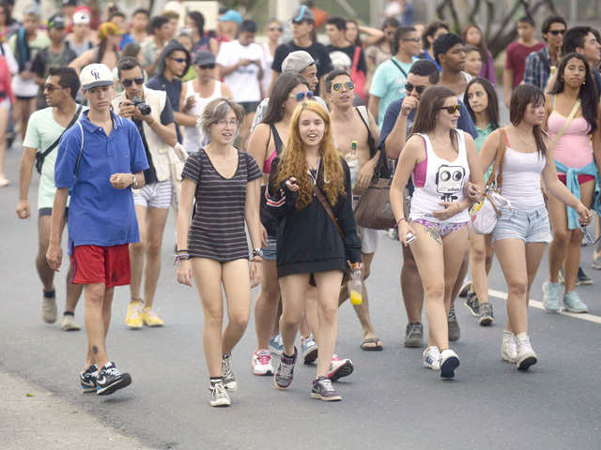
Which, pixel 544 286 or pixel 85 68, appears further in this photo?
pixel 544 286

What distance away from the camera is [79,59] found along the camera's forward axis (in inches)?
1164

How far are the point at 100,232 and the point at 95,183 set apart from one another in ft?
1.03

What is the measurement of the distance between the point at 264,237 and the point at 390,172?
253 cm

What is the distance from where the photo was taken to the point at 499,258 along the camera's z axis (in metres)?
15.8

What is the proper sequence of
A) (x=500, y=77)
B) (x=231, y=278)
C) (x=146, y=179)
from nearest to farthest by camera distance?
1. (x=231, y=278)
2. (x=146, y=179)
3. (x=500, y=77)

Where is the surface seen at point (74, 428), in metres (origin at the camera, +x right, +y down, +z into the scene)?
(-1.28, 1.16, 12.87)

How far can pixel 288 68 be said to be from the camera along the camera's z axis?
16.0 m

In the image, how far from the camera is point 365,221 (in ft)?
53.5

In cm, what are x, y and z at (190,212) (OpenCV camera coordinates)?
(-66, -8, 1366)

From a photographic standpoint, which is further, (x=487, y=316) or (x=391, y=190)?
(x=487, y=316)

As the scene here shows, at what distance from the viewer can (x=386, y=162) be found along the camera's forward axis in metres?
16.5

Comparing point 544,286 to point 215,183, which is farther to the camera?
point 544,286

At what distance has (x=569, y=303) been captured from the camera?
60.7 ft

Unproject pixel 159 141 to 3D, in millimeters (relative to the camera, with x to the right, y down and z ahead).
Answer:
(-1120, -666, 18031)

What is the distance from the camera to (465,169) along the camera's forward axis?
14.8 m

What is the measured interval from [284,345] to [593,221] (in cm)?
1193

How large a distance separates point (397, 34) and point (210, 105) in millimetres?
9135

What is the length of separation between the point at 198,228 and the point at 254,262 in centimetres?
41

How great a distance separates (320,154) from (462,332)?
3.83 meters

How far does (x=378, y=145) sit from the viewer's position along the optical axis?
1644cm

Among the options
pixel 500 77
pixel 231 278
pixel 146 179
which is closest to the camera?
pixel 231 278

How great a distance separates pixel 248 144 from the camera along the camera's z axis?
50.5 feet
